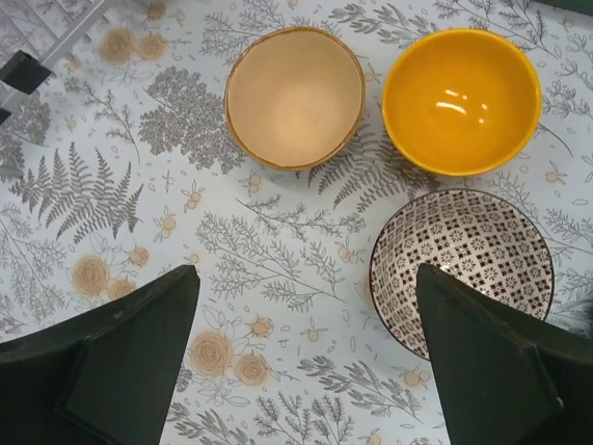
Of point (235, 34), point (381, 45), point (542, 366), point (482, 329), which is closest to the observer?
point (542, 366)

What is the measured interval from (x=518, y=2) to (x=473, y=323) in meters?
0.360

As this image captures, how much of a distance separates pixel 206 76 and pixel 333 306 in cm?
25.1

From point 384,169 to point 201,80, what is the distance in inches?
7.84

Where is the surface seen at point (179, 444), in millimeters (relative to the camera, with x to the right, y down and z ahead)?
(-107, 202, 373)

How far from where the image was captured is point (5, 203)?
439mm

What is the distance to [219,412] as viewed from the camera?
367 mm

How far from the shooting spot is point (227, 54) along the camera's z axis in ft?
1.306

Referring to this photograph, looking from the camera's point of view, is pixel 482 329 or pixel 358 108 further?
pixel 358 108

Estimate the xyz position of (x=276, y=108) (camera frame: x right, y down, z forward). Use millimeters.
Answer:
(-18, -102, 367)

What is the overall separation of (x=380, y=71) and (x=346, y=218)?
0.137m

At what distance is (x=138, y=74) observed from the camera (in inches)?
16.45

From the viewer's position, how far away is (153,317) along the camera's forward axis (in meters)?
0.109

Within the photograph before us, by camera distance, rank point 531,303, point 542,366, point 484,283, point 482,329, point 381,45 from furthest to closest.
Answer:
1. point 381,45
2. point 484,283
3. point 531,303
4. point 482,329
5. point 542,366

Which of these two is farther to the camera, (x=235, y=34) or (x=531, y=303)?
(x=235, y=34)

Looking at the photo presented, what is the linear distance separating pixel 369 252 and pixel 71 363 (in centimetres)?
29.6

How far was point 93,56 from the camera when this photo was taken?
0.432 metres

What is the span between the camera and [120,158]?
41.3 cm

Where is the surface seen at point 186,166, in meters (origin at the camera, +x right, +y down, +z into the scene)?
(-0.106, -0.054, 0.396)

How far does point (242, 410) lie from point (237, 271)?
0.122m

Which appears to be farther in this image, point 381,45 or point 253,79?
point 381,45

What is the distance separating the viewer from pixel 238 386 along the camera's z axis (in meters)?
0.366

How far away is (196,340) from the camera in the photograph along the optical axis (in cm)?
37.8
